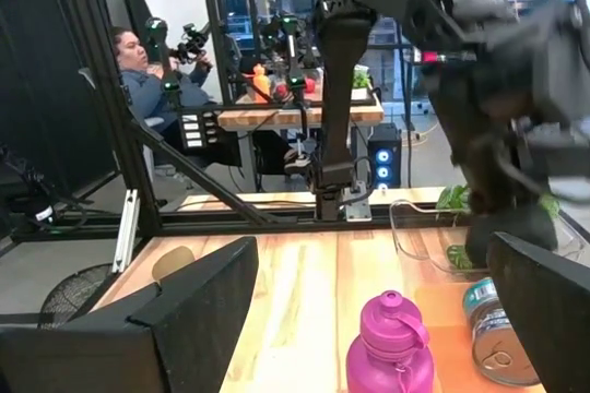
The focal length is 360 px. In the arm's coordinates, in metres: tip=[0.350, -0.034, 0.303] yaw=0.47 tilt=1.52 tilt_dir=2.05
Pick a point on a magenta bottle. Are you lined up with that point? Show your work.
Magenta bottle: at (389, 356)
Spot straight below the gripper: below the image
Gap right in the image ≈ 0.010 m
Gap up in the image ≈ 0.095 m
Image right, in the arm's axes = (cos(yaw), sin(yaw)) = (cos(0.47), sin(0.47)) = (0.892, 0.453)
Image up, in the arm's axes = (-sin(yaw), cos(yaw)) = (-0.453, 0.892)
Move = gap right · image right + gap up · image up = 0.010 · (0.892, 0.453) + 0.095 · (-0.453, 0.892) = (-0.034, 0.089) m
Goal = tip + move = (0.350, -0.034) + (-0.034, 0.089) = (0.316, 0.055) m
Length of the move = √((-0.034)² + 0.089²) = 0.095 m
Lined up (within 0.02 m)? 0.095 ≥ 0.02, so no
